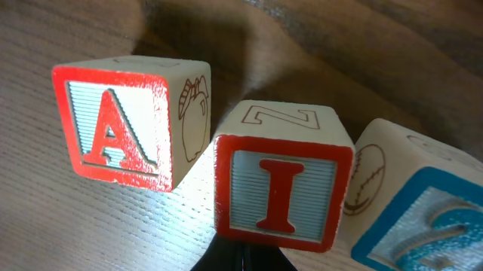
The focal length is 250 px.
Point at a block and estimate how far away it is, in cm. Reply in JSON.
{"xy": [134, 98], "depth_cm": 5.4}
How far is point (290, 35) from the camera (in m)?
0.071
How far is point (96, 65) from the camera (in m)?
0.057
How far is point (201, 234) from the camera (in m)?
0.108
